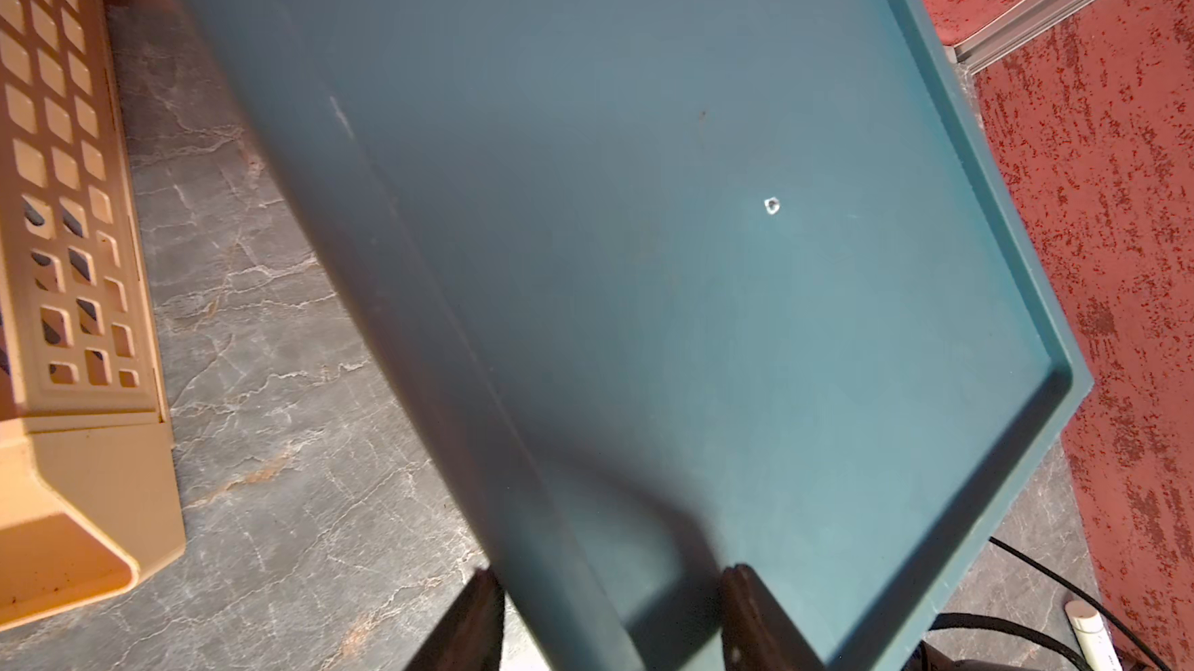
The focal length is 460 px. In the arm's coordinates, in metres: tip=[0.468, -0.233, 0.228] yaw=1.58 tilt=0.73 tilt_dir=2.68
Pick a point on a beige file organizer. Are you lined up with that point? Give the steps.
Beige file organizer: at (72, 496)
Spot straight below the gripper: (613, 589)
Gap right in the picture ≈ -0.155 m
Gap up in the picture ≈ 0.008 m
Picture right, in the arm's axes = (cos(yaw), sin(yaw)) = (cos(1.58), sin(1.58)) = (-0.009, 1.000)
Picture up, in the arm's axes = (-sin(yaw), cos(yaw)) = (-1.000, -0.009)
Move = gap right × picture right + gap up × picture up = -0.155 × (-0.009, 1.000) + 0.008 × (-1.000, -0.009) = (-0.007, -0.155) m
New position = tip + move = (0.468, -0.233) + (-0.007, -0.155) = (0.461, -0.388) m
Length of the move = √((-0.007)² + (-0.155)²) = 0.155 m
Lined up (within 0.02 m)? 0.155 ≥ 0.02, so no
